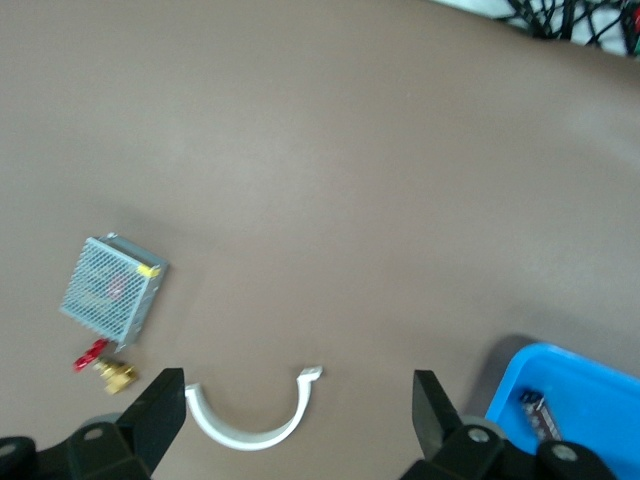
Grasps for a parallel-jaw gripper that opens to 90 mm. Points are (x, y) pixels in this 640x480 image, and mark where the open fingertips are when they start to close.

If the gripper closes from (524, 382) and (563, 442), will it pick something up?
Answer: Yes

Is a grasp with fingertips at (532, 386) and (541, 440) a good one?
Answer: Yes

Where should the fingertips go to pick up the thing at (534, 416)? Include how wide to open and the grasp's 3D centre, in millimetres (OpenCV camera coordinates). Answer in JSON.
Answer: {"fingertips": [[518, 421], [558, 406]], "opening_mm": 51, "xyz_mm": [266, 210, 474]}

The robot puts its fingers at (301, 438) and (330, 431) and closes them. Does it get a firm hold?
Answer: No

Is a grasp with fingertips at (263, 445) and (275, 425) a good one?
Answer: No

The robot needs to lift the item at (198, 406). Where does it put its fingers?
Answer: [[269, 418], [274, 449]]

